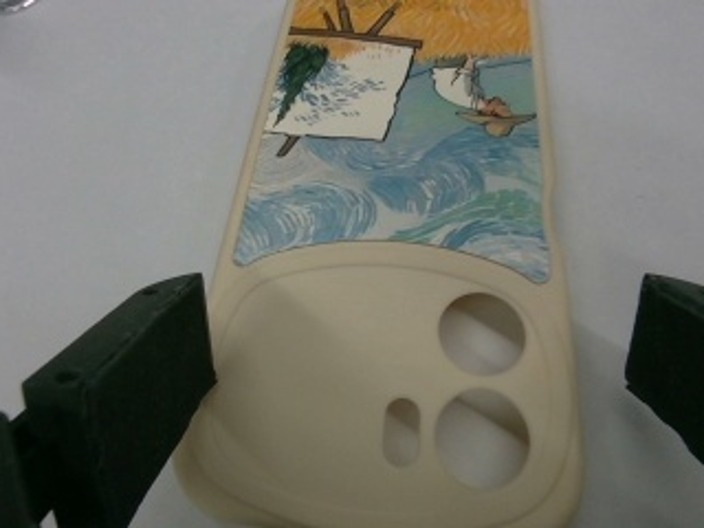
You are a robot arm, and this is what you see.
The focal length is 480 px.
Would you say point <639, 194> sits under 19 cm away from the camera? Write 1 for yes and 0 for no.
1
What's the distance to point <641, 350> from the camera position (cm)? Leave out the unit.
8.3
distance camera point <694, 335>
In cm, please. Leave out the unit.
7.1
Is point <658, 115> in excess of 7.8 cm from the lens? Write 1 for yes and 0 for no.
1
